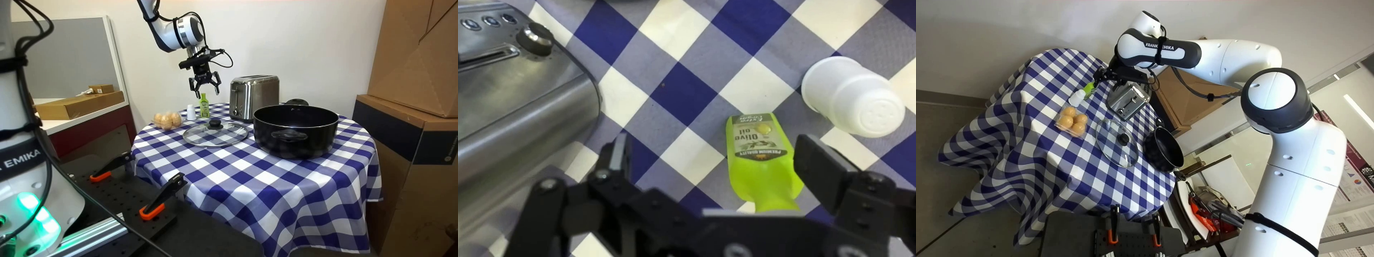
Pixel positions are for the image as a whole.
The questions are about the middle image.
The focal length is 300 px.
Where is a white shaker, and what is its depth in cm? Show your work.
Position in the image: (853, 95)
Edges: (836, 126), (869, 70)
Size in pixels = sqrt((869 - 836)^2 + (126 - 70)^2) = 65 px
Real size: about 3.9 cm
Distance from the camera = focal length * real size / size in pixels = 300 * 3.9 / 65 = 18.0 cm
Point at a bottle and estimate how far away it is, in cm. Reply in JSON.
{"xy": [759, 155], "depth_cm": 18.1}
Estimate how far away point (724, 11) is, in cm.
23.7
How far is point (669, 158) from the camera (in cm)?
28.3
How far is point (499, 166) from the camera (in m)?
0.156
